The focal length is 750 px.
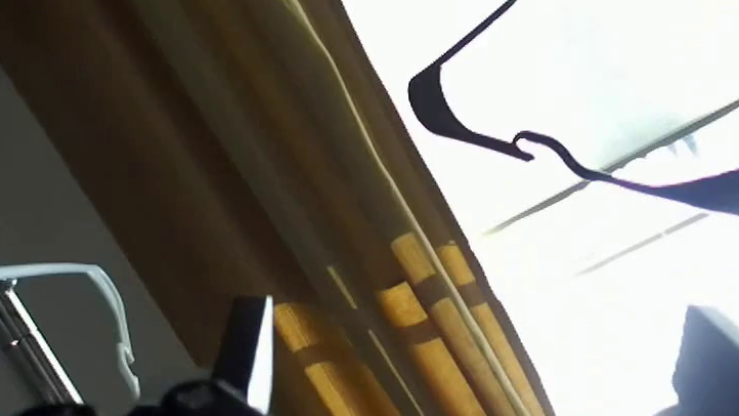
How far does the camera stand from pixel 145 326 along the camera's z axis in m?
1.31

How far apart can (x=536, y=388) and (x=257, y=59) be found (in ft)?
2.23

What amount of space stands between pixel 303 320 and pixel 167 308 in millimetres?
241

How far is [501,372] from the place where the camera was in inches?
46.34

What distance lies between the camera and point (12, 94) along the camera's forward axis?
1275mm

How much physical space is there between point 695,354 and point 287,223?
3.242 ft

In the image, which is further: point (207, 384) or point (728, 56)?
point (728, 56)

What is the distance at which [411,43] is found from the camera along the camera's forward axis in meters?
1.28

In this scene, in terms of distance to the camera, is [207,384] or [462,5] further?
[462,5]

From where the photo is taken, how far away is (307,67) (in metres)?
1.10

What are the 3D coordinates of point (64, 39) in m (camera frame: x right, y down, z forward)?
(-0.491, -0.271, 1.197)

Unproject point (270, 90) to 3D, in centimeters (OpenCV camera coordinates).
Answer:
(-15.1, -17.7, 114.2)

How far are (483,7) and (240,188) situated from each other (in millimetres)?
490

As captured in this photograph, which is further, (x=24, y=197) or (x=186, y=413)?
(x=24, y=197)

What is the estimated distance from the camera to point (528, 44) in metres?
1.31

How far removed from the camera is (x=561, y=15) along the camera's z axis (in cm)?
129.0

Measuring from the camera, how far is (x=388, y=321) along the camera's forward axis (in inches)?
45.47

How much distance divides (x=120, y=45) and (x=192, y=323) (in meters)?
0.46

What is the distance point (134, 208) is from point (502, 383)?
65.3cm

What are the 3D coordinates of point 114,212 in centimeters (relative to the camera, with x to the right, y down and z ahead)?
(-42.8, 0.8, 123.7)

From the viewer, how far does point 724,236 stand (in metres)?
1.44
